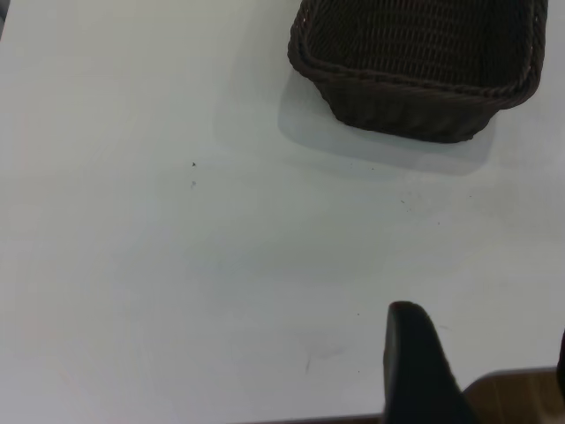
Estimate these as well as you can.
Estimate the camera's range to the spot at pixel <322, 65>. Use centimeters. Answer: 42.9 centimeters
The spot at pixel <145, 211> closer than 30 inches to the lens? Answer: Yes
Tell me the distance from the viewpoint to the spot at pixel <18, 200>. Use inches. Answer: 19.5 inches
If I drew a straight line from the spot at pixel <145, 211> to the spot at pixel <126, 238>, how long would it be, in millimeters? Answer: 30 millimeters
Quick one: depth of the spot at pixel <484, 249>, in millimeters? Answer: 462 millimeters
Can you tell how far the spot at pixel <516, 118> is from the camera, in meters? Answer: 0.521 meters
